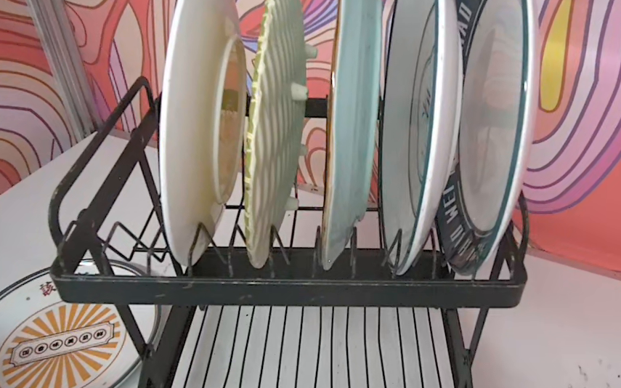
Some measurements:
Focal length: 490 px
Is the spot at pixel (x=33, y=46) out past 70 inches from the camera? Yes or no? No
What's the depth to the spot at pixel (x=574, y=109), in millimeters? 544
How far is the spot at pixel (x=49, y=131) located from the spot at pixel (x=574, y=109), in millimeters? 812
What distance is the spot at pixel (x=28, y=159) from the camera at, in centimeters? 86.0
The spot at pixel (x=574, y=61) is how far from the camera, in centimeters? 52.2
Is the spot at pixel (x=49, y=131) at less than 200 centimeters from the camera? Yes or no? Yes
